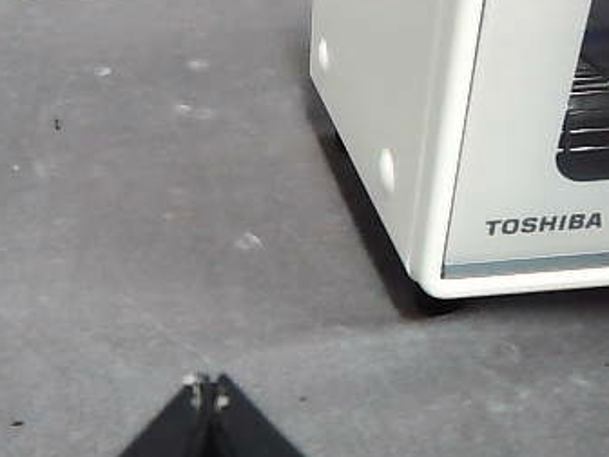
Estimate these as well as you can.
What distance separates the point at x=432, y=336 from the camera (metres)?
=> about 0.326 m
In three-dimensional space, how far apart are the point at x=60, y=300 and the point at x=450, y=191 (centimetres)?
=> about 16.5 cm
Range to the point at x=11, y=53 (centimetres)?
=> about 57.6 cm
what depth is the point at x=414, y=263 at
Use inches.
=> about 12.0 in
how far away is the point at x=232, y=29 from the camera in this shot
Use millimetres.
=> about 623 mm
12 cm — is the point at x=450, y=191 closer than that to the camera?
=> no
